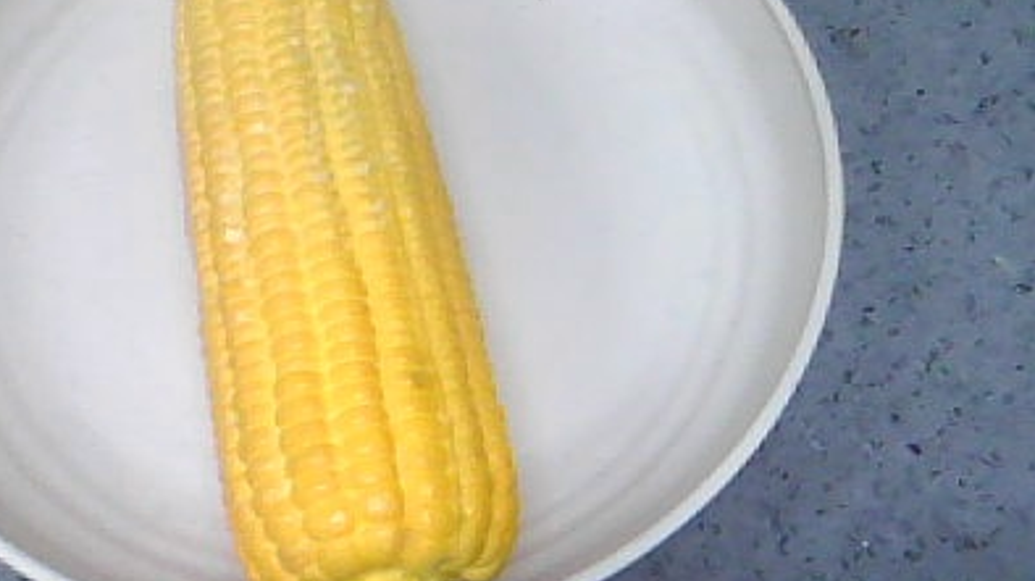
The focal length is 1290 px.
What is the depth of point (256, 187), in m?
0.223
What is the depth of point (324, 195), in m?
0.221
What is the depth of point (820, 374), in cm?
26.5
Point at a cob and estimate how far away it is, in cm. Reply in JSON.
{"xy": [366, 466], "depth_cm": 20.0}
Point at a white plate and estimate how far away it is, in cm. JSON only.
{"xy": [629, 109], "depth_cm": 28.4}
